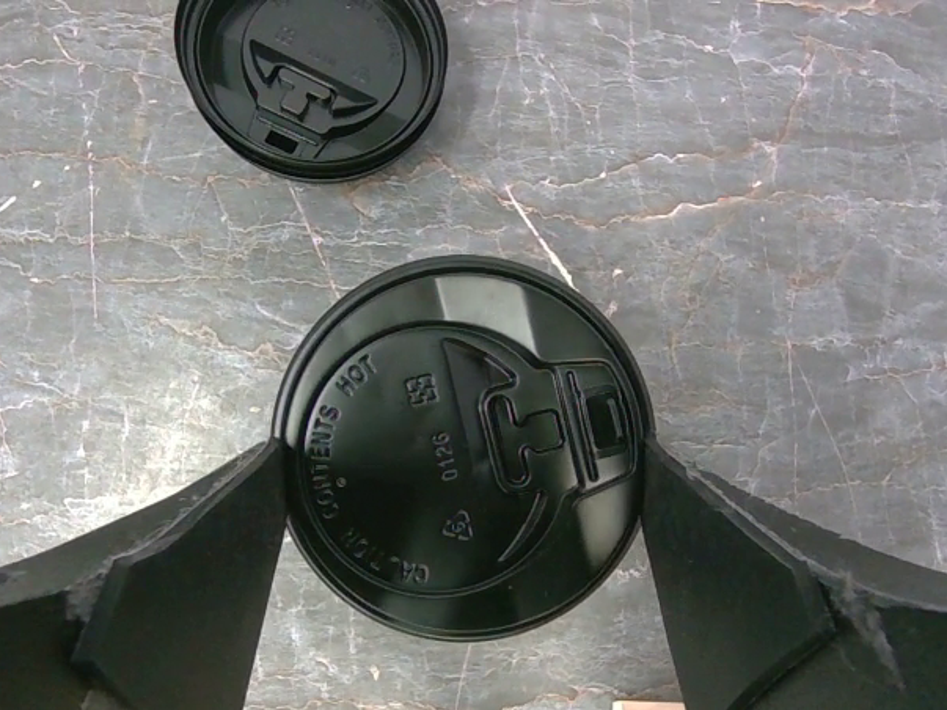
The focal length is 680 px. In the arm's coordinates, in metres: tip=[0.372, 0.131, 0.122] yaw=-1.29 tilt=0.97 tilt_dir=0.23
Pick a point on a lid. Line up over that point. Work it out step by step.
Lid: pixel (465, 417)
Going straight down, the gripper lands at: (462, 455)
Offset right in the picture ≈ 0.000 m
Offset up in the picture ≈ 0.008 m
Picture right, in the arm's axes = (cos(yaw), sin(yaw)) = (cos(-1.29), sin(-1.29)) = (0.277, -0.961)
Picture up, in the arm's axes = (-sin(yaw), cos(yaw)) = (0.961, 0.277)
Move = offset right * picture right + offset up * picture up = 0.000 * (0.277, -0.961) + 0.008 * (0.961, 0.277) = (0.008, 0.002) m
Target = tip + move = (0.372, 0.131) + (0.008, 0.002) = (0.380, 0.133) m
Length of the move = sqrt(0.008^2 + 0.002^2) = 0.008 m
Already lined up (within 0.02 m)? 0.008 < 0.02, so yes
